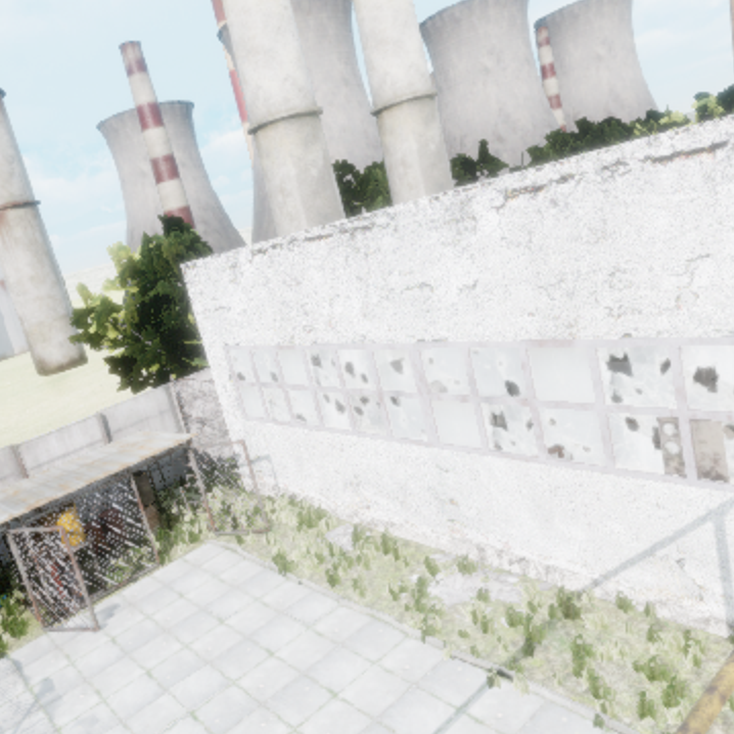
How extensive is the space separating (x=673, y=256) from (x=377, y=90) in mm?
22109

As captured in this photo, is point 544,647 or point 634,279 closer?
point 634,279

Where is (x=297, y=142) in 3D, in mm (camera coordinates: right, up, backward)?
(-2718, 8481, -24517)

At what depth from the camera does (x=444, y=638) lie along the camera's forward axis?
509 inches

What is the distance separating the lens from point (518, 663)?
11948 mm

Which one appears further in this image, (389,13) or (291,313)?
(389,13)

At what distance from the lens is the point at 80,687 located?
1338 cm

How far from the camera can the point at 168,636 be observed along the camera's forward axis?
14634 millimetres

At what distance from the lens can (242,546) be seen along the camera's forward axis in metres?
18.3

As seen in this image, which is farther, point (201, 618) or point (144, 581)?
point (144, 581)

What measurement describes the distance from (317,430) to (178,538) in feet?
17.7

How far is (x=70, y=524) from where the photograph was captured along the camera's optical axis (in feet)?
54.3

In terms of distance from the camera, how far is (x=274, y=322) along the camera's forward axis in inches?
704

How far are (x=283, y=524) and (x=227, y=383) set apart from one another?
4900 mm

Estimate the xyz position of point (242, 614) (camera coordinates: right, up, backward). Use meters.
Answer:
(-2.95, -5.76, -14.98)

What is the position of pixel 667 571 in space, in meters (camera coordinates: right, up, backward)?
(5.07, -3.52, -12.08)

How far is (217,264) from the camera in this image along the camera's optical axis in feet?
62.3

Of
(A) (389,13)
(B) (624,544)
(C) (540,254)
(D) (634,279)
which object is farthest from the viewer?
(A) (389,13)

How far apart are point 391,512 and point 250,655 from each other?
17.0ft

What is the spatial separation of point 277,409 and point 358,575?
9317 mm

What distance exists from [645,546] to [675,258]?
16.9 feet

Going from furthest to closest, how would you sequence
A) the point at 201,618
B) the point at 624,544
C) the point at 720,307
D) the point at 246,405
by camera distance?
the point at 246,405 > the point at 201,618 > the point at 624,544 > the point at 720,307

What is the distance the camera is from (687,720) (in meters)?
4.59
